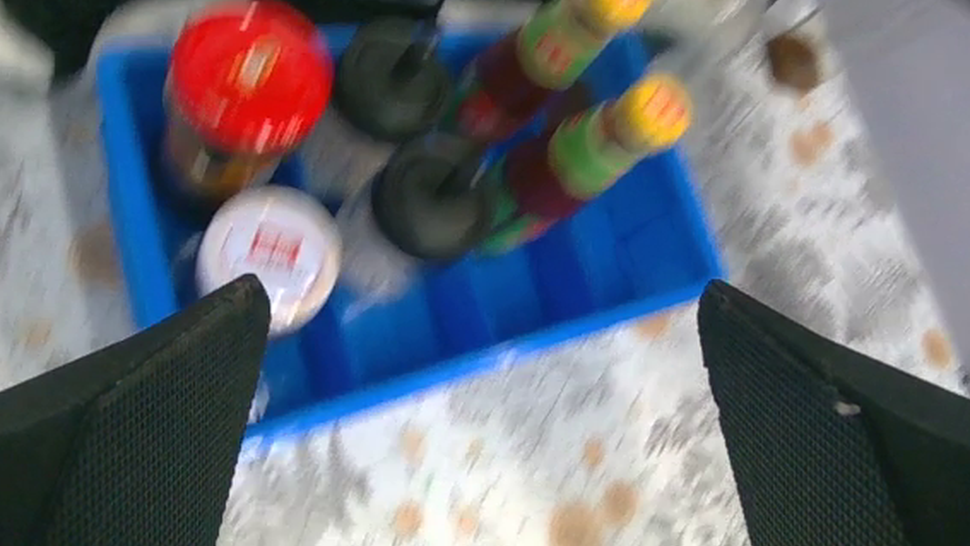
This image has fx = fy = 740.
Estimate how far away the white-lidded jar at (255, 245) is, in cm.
32.4
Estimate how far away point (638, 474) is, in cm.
50.9
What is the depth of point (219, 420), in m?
0.12
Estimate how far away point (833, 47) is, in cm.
82.0
